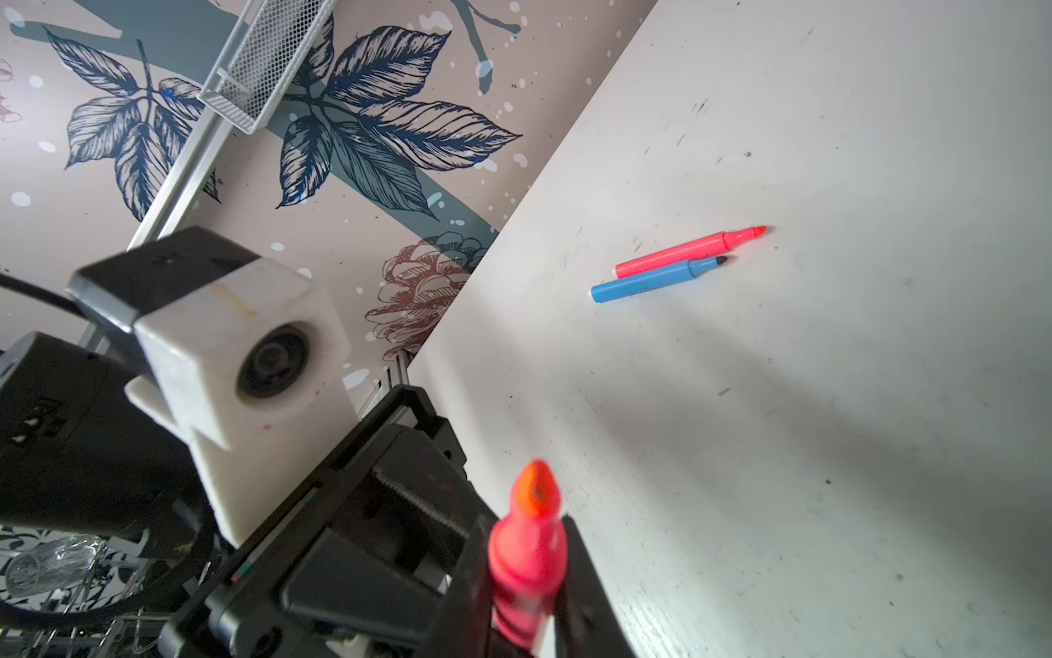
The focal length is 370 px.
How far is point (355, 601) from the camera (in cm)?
10.1
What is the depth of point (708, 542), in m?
0.211
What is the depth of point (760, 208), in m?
0.277
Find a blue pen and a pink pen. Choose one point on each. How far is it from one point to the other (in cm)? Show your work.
Blue pen: at (677, 272), depth: about 29.1 cm
Pink pen: at (527, 538), depth: about 7.0 cm
Difference in the image plane: about 14.1 cm
Depth difference = 29.1 - 7.0 = 22.1 cm
Distance = sqrt(difference in the image plane^2 + depth difference^2) = sqrt(14.1^2 + 22.1^2) = 26.2 cm
